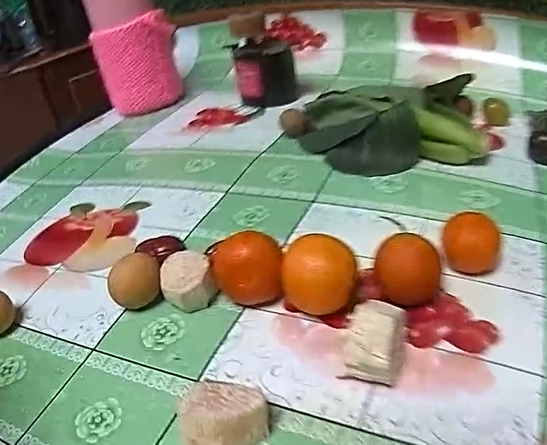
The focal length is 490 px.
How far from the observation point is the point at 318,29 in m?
0.549

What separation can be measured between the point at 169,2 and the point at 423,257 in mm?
1359

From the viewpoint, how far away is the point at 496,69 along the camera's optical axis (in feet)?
1.532

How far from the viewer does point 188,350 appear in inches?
8.02

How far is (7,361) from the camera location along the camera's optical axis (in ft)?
0.696

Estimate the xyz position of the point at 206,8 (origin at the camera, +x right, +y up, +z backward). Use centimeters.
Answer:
(-16.7, 62.0, -128.8)

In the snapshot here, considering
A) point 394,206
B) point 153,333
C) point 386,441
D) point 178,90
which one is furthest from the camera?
point 178,90

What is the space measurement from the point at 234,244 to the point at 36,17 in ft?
5.017

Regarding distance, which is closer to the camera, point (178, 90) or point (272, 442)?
point (272, 442)

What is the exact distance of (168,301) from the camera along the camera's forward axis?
224 millimetres

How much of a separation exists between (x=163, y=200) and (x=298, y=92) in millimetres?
231

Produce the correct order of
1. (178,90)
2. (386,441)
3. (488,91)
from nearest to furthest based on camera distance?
(386,441), (488,91), (178,90)

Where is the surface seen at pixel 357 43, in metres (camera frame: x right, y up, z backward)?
(0.098, 0.211, -0.533)

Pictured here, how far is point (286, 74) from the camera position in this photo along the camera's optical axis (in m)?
0.447

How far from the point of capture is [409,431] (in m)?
0.158

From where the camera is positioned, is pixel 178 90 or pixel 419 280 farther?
pixel 178 90

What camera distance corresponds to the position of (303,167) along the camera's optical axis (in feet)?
1.099

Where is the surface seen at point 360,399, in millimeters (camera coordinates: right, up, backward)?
(34, -65, -172)

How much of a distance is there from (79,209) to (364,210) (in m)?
0.198

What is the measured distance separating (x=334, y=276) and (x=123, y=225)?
0.162 meters

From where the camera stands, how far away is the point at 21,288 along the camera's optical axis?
263 mm

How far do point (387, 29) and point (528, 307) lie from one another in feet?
1.325

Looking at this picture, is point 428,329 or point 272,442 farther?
point 428,329
